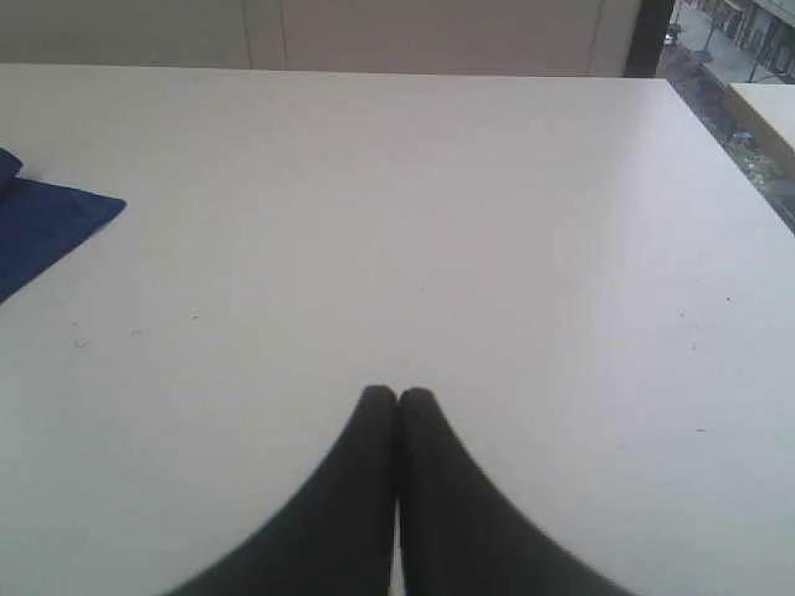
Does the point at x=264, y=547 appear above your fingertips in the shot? No
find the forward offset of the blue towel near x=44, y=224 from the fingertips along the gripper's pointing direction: Roughly 32.6 cm
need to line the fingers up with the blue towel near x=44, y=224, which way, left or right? Left
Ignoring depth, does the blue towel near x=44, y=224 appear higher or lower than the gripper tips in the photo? Higher
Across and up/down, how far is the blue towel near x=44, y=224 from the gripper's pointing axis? 24.7 cm left / 5.1 cm down
